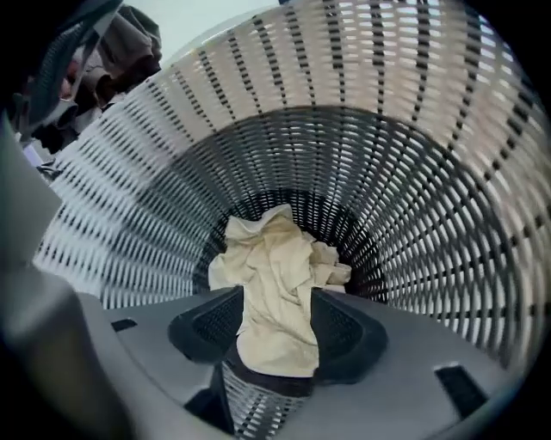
Is it the case that the surface at (310, 208) lies farther from the camera than the surface at (168, 167)? -> yes
I need to know which of the surface at (326, 174) and the surface at (315, 188) is farther from the camera. -> The more distant is the surface at (315, 188).
Order the surface at (300, 112) and the surface at (174, 209) by distance to the camera: which is closest? -> The surface at (300, 112) is in front.
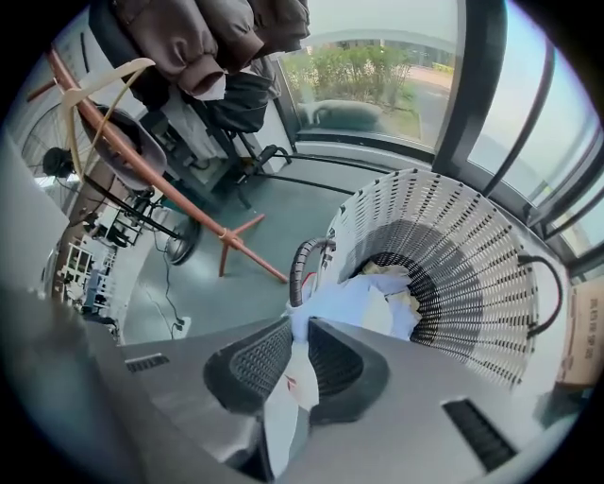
Is it the case that the surface at (229, 295) lies farther from the camera than the surface at (209, 147)? -> yes
I need to know which of the surface at (355, 216) and the surface at (289, 130) is farther from the camera. -> The more distant is the surface at (289, 130).
Order the surface at (268, 285) and the surface at (397, 296) by distance to the camera: which is closest? -> The surface at (397, 296) is in front.
